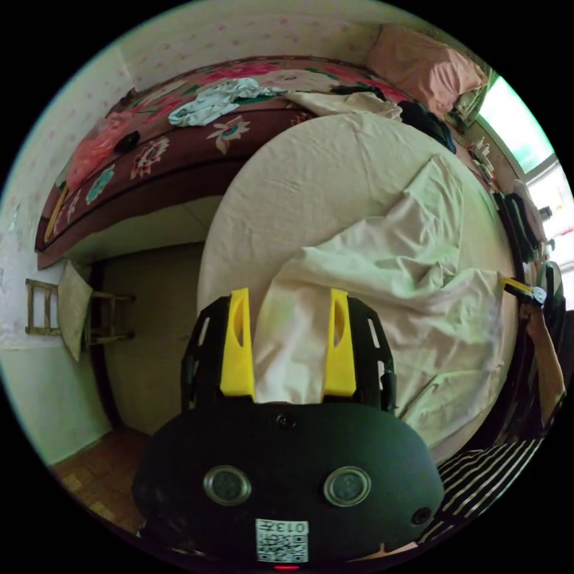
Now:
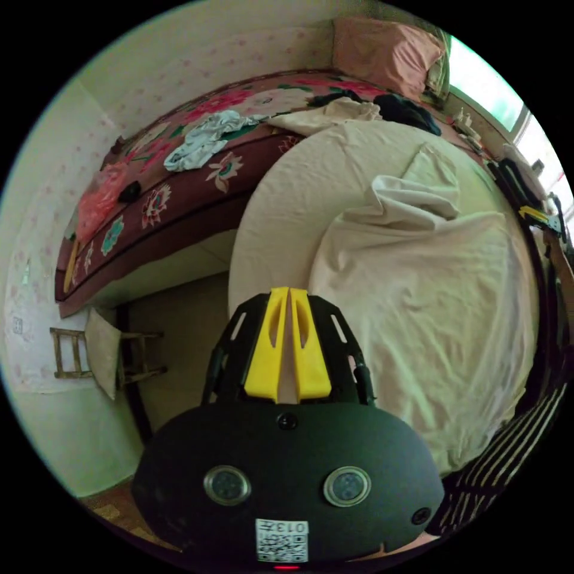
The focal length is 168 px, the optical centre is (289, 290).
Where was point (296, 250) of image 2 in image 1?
[286, 219]
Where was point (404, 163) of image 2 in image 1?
[414, 166]
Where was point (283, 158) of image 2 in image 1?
[291, 129]
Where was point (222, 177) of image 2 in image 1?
[224, 137]
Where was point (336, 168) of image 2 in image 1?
[344, 150]
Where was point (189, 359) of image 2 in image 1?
[157, 327]
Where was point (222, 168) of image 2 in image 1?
[227, 129]
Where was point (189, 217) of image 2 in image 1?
[180, 174]
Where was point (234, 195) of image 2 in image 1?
[231, 158]
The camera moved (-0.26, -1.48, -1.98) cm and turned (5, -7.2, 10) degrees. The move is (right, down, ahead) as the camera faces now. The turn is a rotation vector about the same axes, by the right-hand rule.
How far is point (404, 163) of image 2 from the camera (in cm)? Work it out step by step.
Match in image 1: (414, 166)
Lens distortion: too large to triangulate
Depth by eye ≈ 23.3 cm
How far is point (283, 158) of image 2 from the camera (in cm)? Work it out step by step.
Match in image 1: (291, 129)
Lens distortion: too large to triangulate
Depth by eye ≈ 26.1 cm
